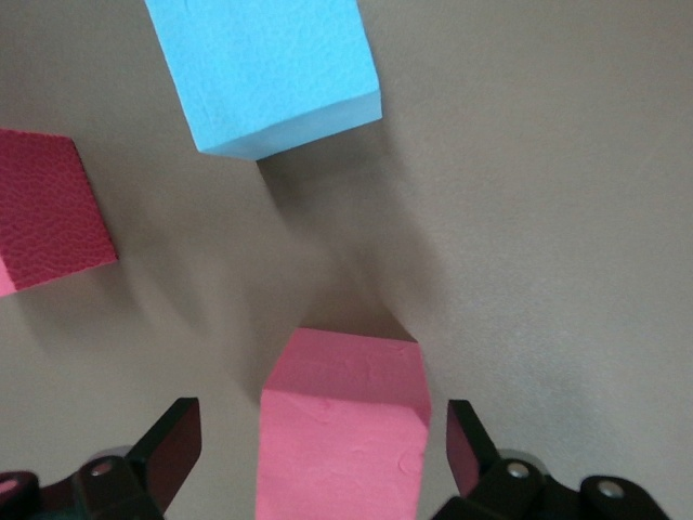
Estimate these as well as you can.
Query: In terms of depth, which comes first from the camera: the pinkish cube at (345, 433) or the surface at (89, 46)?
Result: the pinkish cube at (345, 433)
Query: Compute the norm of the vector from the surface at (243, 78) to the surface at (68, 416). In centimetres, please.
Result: roughly 20.6 cm
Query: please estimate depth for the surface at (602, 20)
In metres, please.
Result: roughly 0.166 m
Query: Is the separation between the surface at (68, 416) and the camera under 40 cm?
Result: yep
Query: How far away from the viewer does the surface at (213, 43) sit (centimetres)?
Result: roughly 12.1 cm
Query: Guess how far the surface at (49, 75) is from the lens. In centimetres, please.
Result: roughly 18.7 cm
